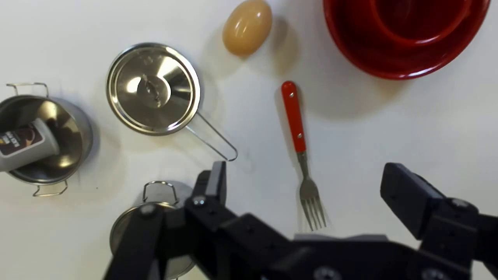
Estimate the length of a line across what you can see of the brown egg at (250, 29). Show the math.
Actual size ≈ 4.3 cm
Edges: (230, 14), (265, 40)
Size in the image = √((265 − 230)² + (40 − 14)²) = 44 px
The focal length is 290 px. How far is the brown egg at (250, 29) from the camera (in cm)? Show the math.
Depth = focal length × actual size ÷ size in the image = 290 × 4.3 ÷ 44 = 28.3 cm
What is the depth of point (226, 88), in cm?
33.3
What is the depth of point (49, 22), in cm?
30.9
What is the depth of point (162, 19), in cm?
31.3
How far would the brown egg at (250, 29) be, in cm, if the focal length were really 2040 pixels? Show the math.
Depth = focal length × actual size ÷ size in the image = 2040 × 4.3 ÷ 44 = 199.4 cm
